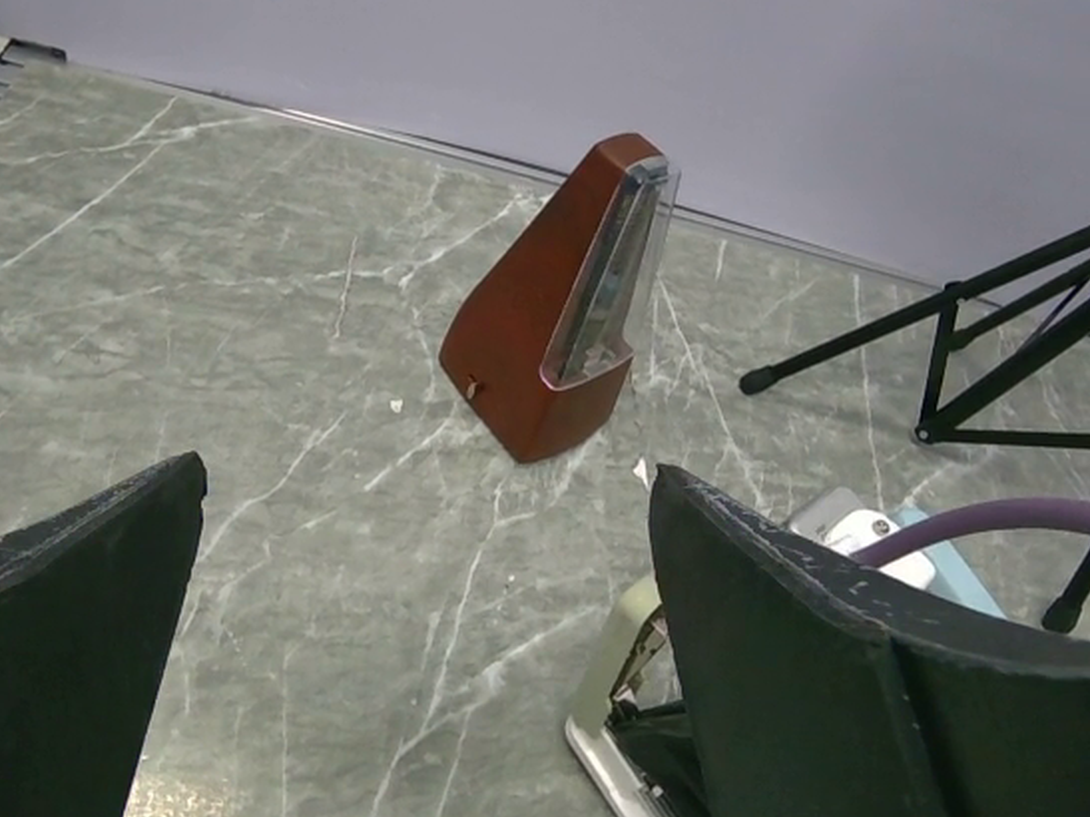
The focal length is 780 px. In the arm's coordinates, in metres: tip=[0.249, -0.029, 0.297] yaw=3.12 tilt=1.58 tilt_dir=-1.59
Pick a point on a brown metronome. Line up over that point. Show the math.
Brown metronome: pixel (535, 351)
Spot straight below the gripper: (258, 799)
Gap right in the image ~ 0.115 m
Gap up in the image ~ 0.239 m
Image right, in the arm's axes = (cos(yaw), sin(yaw)) = (cos(3.12), sin(3.12)) = (-1.000, 0.022)
Image up, in the arm's axes = (-sin(yaw), cos(yaw)) = (-0.022, -1.000)
Move = gap right * image right + gap up * image up = 0.115 * (-1.000, 0.022) + 0.239 * (-0.022, -1.000) = (-0.120, -0.236) m
Goal = tip + move = (0.249, -0.029) + (-0.120, -0.236) = (0.129, -0.265) m
Length of the move = sqrt((-0.120)**2 + (-0.236)**2) = 0.265 m
Lined up before the move (within 0.02 m)? 0.265 >= 0.02, so no
